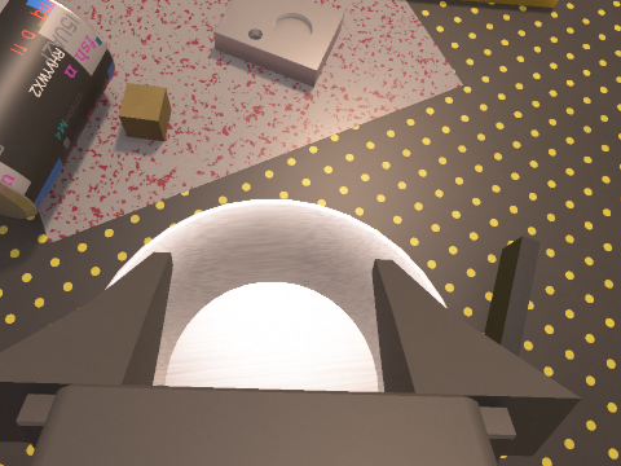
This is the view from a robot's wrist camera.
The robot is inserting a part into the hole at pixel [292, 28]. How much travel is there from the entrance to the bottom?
4 millimetres.
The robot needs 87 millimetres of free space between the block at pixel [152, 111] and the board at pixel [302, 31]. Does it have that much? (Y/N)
N.
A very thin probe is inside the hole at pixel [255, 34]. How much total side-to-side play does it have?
10 millimetres.
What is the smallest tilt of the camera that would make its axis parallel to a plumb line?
21 degrees.
